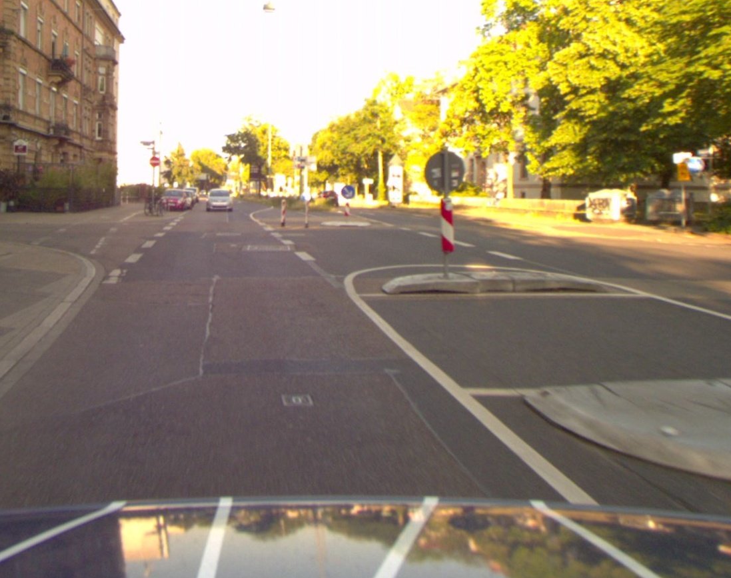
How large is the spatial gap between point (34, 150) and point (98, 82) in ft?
54.5

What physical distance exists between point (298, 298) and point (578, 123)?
30.5 m

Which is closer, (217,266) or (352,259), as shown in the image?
(217,266)

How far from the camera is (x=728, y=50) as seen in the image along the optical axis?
20.6m

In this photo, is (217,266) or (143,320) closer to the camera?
(143,320)

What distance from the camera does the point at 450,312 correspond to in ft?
27.3

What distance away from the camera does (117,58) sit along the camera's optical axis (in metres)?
50.4

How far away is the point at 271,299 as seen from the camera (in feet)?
28.4

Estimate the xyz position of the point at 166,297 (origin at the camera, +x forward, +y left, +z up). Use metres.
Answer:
(8.72, 2.99, -0.16)

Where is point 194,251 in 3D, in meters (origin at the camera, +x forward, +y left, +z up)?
(14.73, 4.33, 0.91)

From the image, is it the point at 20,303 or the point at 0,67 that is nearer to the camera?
the point at 20,303

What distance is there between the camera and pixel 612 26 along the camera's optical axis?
109ft

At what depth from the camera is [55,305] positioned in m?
7.88

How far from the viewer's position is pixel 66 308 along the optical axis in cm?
779

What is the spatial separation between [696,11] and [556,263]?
12360 mm

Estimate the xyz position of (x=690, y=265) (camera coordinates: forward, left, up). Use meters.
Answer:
(14.47, -6.40, 0.64)

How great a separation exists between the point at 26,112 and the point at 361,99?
40.7 metres

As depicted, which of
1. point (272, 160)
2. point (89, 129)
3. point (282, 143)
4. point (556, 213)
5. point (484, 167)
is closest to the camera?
point (556, 213)

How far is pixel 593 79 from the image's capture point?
3202 centimetres

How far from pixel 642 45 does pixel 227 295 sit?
2897cm

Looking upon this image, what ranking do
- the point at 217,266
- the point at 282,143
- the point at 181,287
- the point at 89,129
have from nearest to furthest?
1. the point at 181,287
2. the point at 217,266
3. the point at 89,129
4. the point at 282,143

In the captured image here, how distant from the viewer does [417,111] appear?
75.7 m

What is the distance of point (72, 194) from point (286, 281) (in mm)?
21929
